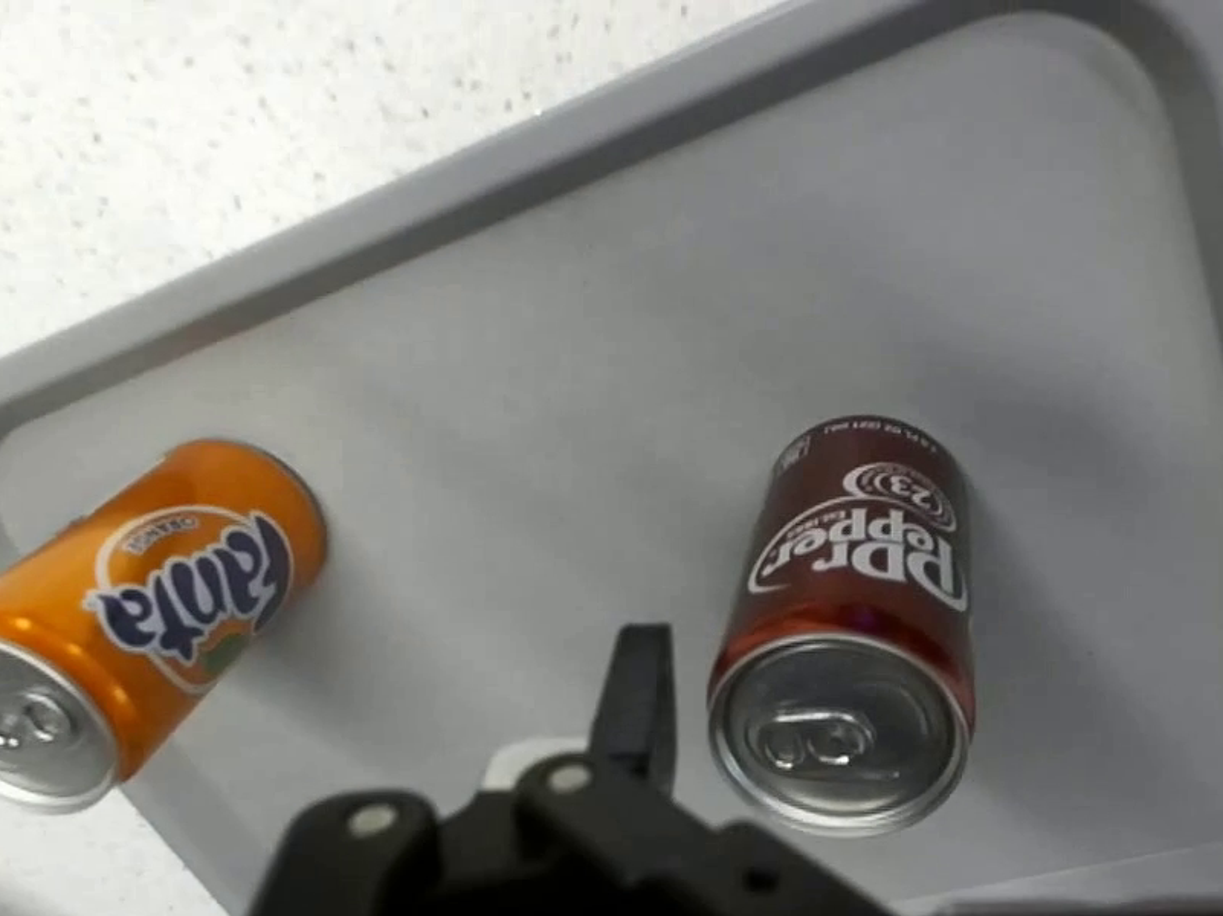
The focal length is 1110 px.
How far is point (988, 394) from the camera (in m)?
0.30
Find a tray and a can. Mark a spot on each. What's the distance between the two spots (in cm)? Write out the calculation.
Tray: pixel (919, 211), depth ≈ 27.7 cm
Can: pixel (58, 674), depth ≈ 25.4 cm
Offset across the image ≈ 22.9 cm
Depth offset = 27.7 - 25.4 = 2.3 cm
Distance = √(offset across the image² + depth offset²) = √(22.9² + 2.3²) = 23.0 cm
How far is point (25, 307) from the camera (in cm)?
32.9
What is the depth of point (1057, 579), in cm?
32.4
